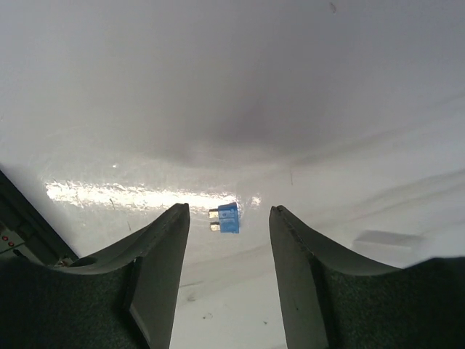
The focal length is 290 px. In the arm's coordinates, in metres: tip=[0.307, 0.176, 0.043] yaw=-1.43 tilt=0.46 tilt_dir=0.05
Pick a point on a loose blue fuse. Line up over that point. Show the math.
Loose blue fuse: pixel (227, 218)
Spot straight below the gripper: (223, 185)
Gap right in the image ≈ 0.003 m
Gap up in the image ≈ -0.025 m
Image right, in the arm's axes = (cos(yaw), sin(yaw)) = (cos(-1.43), sin(-1.43)) = (0.140, -0.990)
Image up, in the arm's axes = (-sin(yaw), cos(yaw)) = (0.990, 0.140)
Move = gap right * image right + gap up * image up = 0.003 * (0.140, -0.990) + (-0.025) * (0.990, 0.140) = (-0.024, -0.006) m
New position = tip + move = (0.307, 0.176) + (-0.024, -0.006) = (0.283, 0.170) m
Distance to move = sqrt((-0.024)^2 + (-0.006)^2) = 0.025 m
Lined up to begin with (within 0.02 m)? 0.025 >= 0.02, so no
